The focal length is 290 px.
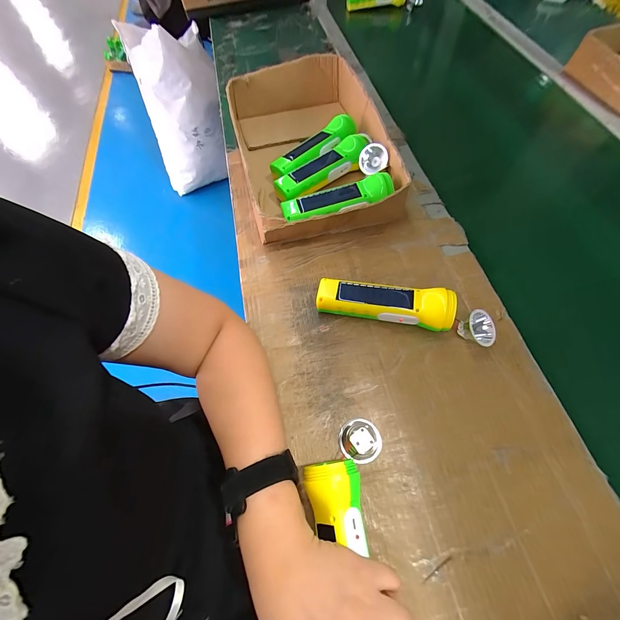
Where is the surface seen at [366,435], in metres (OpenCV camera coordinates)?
(0.057, 0.128, 0.298)

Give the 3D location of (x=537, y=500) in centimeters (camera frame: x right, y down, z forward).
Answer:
(22.4, 18.8, 28.9)

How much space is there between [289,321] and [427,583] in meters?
0.293

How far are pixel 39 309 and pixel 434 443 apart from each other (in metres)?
0.351

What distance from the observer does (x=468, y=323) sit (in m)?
0.357

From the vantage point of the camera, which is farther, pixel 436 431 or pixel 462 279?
pixel 462 279

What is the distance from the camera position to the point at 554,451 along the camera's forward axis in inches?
12.19

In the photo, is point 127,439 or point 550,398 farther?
point 550,398

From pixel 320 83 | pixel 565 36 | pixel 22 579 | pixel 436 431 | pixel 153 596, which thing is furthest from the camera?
pixel 565 36

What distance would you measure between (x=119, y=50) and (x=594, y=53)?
7.974 ft

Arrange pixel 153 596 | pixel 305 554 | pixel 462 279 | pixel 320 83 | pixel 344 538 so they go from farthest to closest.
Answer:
pixel 320 83
pixel 462 279
pixel 344 538
pixel 305 554
pixel 153 596

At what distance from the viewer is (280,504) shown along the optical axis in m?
0.230

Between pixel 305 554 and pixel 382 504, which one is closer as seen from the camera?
pixel 305 554

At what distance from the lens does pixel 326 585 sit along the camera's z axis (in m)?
0.205

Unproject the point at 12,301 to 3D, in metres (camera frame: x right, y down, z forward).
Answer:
(-0.145, -0.004, 0.142)

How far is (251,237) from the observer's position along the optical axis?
451 millimetres

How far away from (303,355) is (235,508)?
17.3cm

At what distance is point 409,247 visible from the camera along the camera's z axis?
0.437m

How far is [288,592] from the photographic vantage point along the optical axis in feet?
0.660

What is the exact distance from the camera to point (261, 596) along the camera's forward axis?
20.5 cm

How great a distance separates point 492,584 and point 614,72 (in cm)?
87.9

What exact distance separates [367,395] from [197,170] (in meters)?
1.471

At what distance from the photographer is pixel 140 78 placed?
121.2 centimetres
